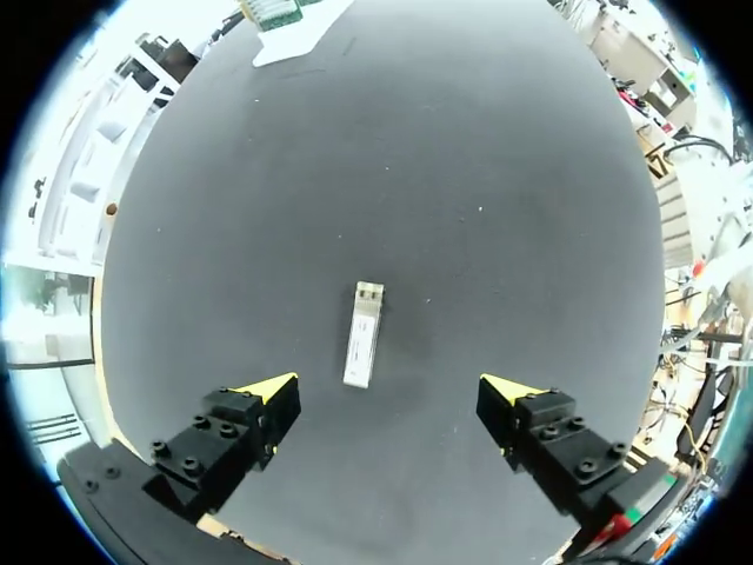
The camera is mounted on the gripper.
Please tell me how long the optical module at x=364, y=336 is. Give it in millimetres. 57 mm
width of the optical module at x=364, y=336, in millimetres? 15 mm
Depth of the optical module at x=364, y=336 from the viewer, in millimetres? 126 mm
